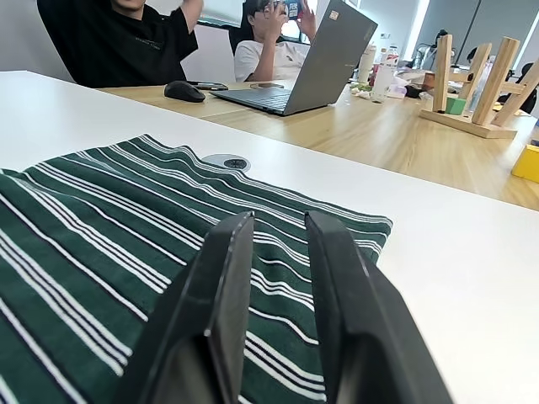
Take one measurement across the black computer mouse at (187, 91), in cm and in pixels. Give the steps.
True span ≈ 9.9 cm
Endpoints: (165, 87), (204, 94)
Span in pixels = sqrt((204 - 165)^2 + (94 - 87)^2) = 40 px
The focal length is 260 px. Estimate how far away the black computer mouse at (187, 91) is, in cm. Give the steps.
Depth = focal length * true span / span in pixels = 260 * 9.9 / 40 = 64.3 cm
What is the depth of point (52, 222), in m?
0.169
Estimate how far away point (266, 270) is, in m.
0.157
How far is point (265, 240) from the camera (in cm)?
18.1
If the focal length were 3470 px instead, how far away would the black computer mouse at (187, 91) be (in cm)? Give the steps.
Depth = focal length * true span / span in pixels = 3470 * 9.9 / 40 = 858.8 cm
